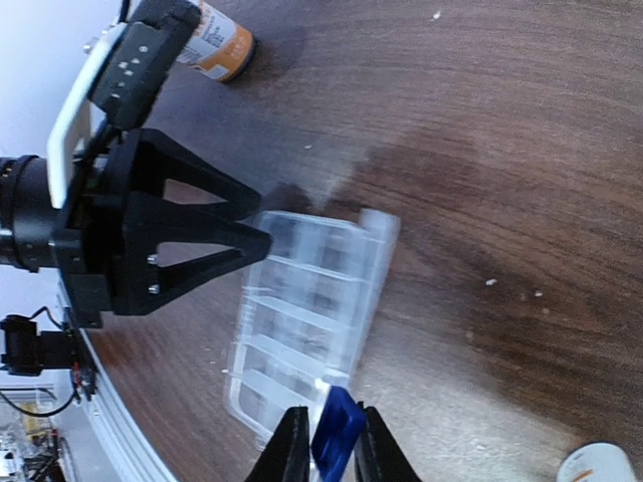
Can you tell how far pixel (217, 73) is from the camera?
Maybe 0.254 m.

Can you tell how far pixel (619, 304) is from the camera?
Maybe 0.099 m.

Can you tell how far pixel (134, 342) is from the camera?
Maybe 0.310 m.

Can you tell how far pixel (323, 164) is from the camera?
Maybe 0.195 m.

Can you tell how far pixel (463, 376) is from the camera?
Maybe 0.133 m.

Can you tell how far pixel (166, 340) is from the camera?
Maybe 0.270 m.

